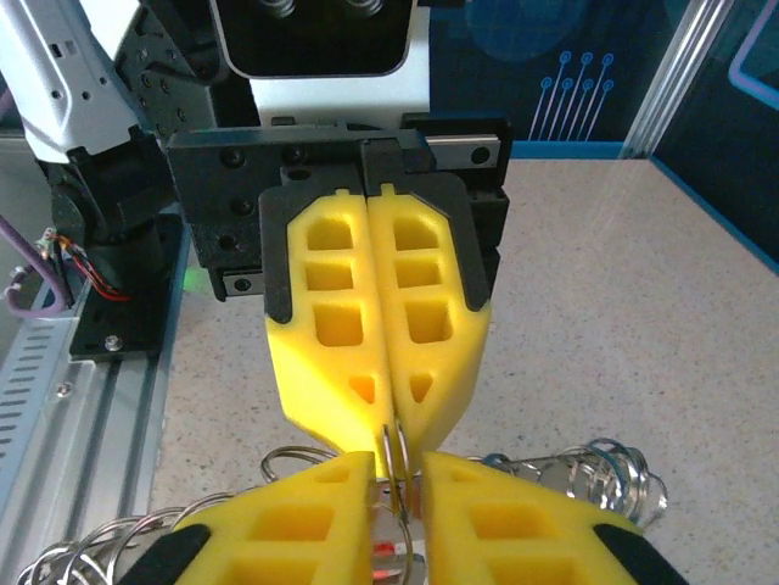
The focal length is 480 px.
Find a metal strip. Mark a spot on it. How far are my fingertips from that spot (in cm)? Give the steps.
Where the fingertips would meet: pixel (398, 474), depth ≈ 9.3 cm
Metal strip: pixel (696, 33), depth ≈ 71.5 cm
Forward = object depth - fingertip depth = 71.5 - 9.3 = 62.2 cm
Right of the fingertips ≈ 46.2 cm
Down from the fingertips ≈ -43.5 cm
Straight-line distance = √(forward² + right² + down²) = √(62.2² + 46.2² + (-43.5)²) = 88.9 cm
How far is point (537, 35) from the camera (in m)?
0.696
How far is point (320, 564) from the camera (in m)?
0.055
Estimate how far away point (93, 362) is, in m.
0.397
